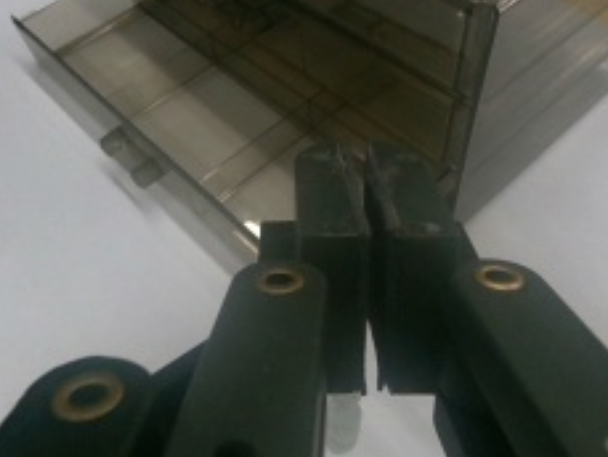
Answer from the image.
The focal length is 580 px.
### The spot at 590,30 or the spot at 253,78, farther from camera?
spot at 253,78

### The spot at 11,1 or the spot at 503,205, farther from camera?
spot at 11,1

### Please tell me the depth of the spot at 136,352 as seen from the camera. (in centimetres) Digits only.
20.9

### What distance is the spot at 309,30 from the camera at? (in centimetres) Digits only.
21.2

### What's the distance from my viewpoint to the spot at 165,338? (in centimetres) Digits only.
21.2

